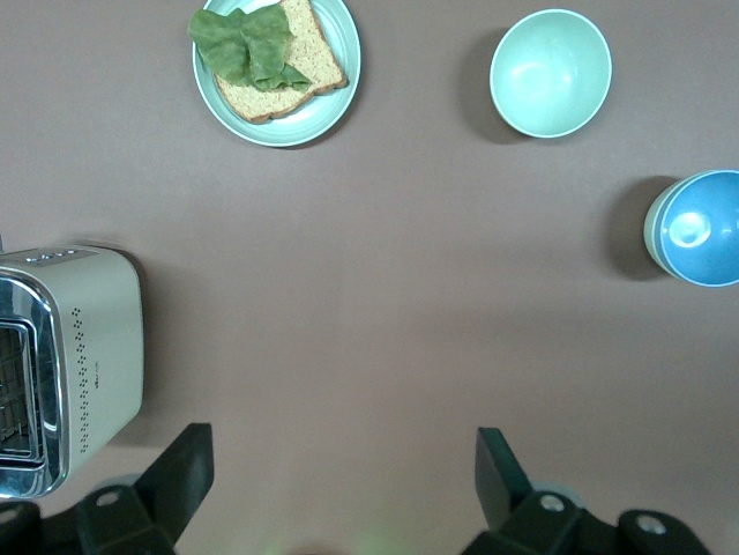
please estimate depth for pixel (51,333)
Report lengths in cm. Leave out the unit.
43.6
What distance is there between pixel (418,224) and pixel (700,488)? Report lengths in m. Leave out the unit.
0.562
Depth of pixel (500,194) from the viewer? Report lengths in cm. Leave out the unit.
57.4
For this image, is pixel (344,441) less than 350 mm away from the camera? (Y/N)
N
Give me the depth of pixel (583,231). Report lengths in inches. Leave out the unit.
22.9
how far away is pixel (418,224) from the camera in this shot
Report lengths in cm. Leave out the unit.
58.2
